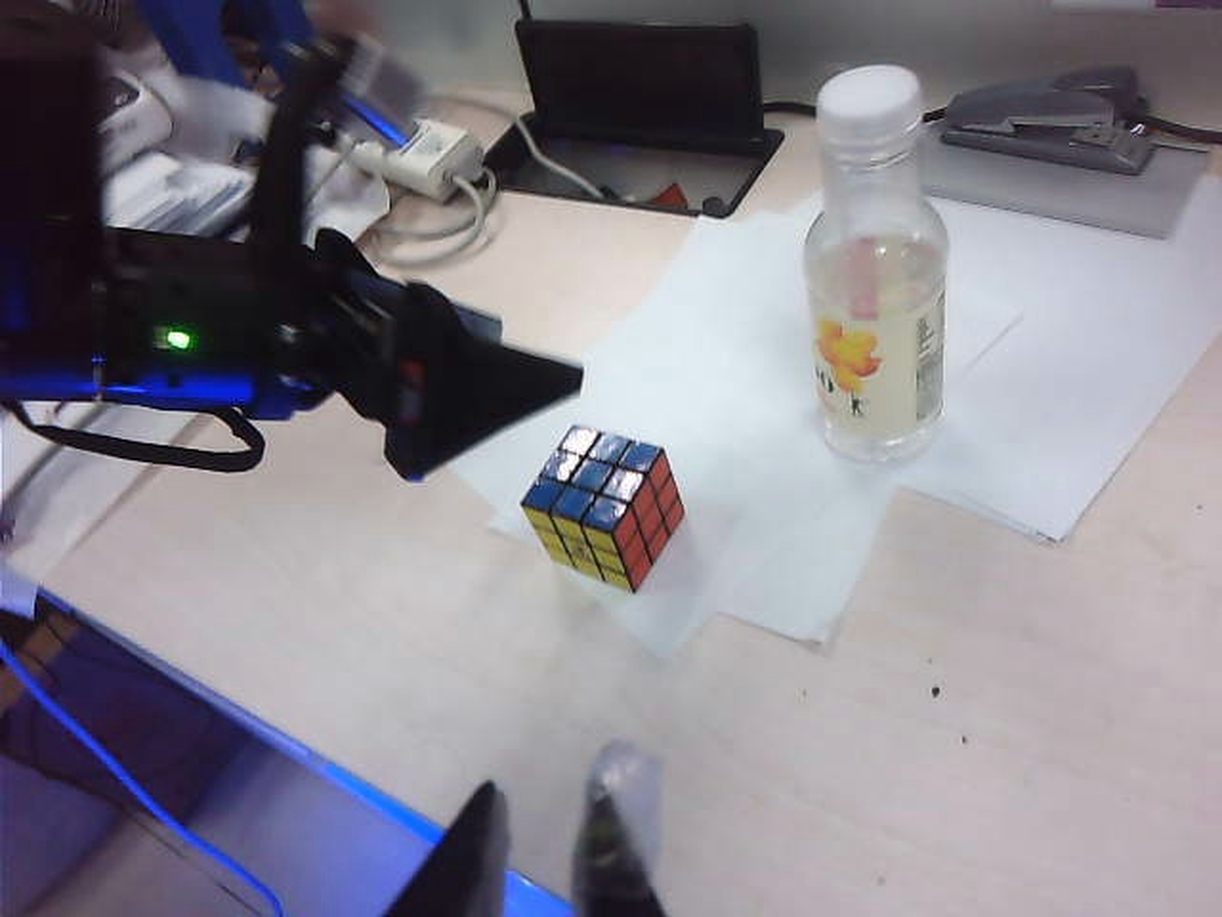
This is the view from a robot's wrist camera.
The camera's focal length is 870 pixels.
1. Which side of the bottle near (875, 247), right or left from the camera's view, can a gripper come in from sideways with no risk of bumping the cube near (604, 507)?
right
2. Suppose the camera faces due south. Is the stapler near (1066, 119) on the east or west side of the cube near (604, 507)?
west
3. Trimming one side off the image so that the stapler near (1066, 119) stays in, which side goes, the left or right?
left
4. Suppose you skip the stapler near (1066, 119) except when it is nearer the camera than the bottle near (875, 247). Do you skip the stapler near (1066, 119)?
yes
5. A robot reported the bottle near (875, 247) as the more distant object compared with the stapler near (1066, 119). Was that report accurate?
no
